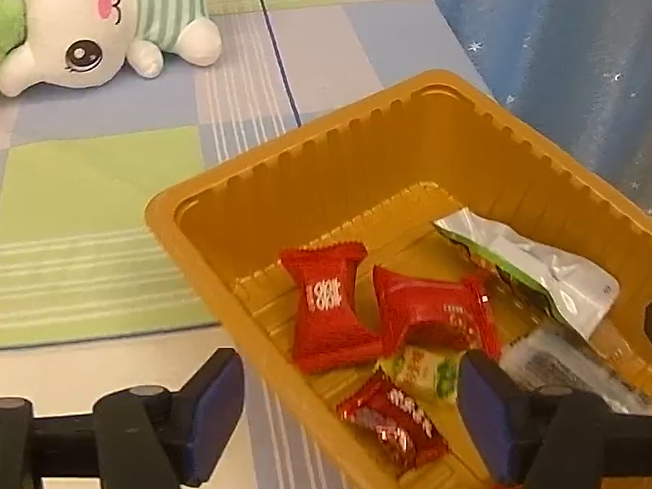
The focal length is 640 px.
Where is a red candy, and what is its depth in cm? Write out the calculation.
Location: (328, 331)
Edges: (323, 247), (338, 366)
Span in the image = sqrt((338 - 323)^2 + (366 - 247)^2) = 120 px
True span: about 6.2 cm
Distance from the camera = focal length * true span / span in the image = 640 * 6.2 / 120 = 33.1 cm
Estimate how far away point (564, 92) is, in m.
0.89
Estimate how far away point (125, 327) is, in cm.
33.3
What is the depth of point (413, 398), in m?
0.31
